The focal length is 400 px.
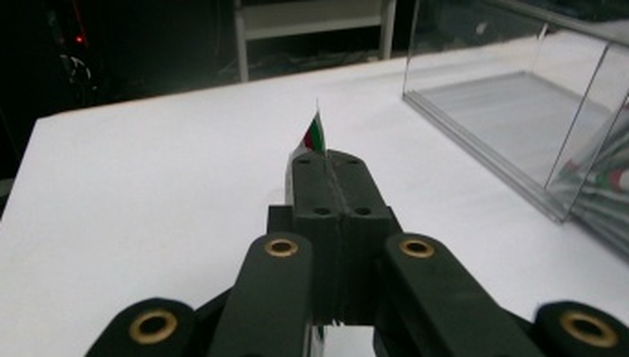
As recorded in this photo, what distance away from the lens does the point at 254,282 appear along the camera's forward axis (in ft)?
0.205

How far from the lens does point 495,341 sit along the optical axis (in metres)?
0.054

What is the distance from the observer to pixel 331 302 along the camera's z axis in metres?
0.085

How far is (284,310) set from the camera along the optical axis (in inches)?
2.25

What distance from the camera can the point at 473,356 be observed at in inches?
2.02

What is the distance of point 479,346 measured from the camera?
0.173 feet

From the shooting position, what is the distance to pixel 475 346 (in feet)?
0.173

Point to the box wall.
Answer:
(528, 96)

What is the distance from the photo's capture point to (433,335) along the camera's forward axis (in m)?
0.056
